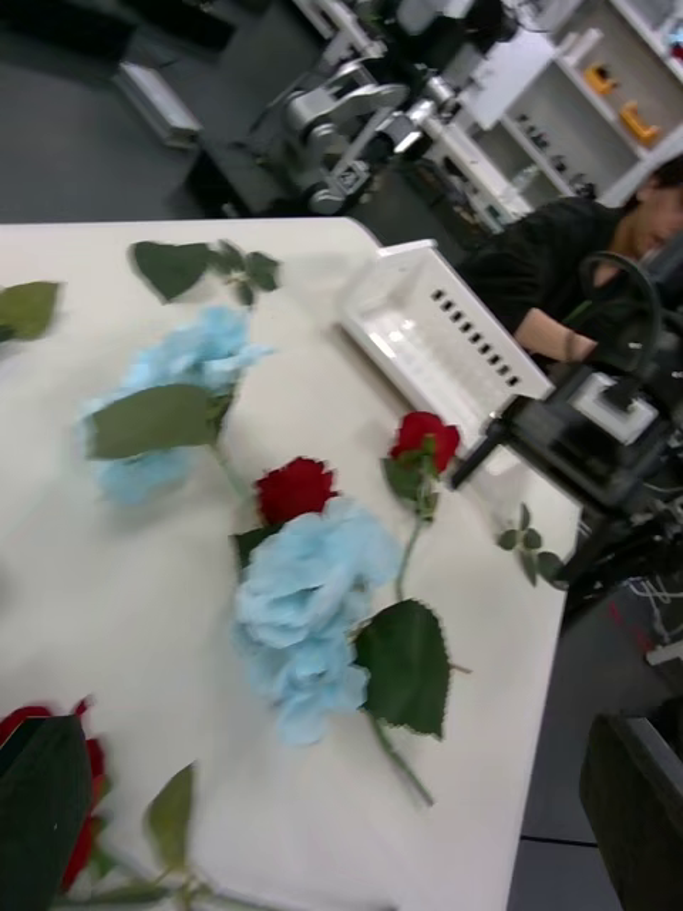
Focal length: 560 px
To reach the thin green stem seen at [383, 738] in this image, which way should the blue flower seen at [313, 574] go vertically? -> Down.
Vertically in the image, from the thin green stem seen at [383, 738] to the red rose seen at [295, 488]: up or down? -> Up.
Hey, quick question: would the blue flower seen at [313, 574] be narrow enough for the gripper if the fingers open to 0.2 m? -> Yes.
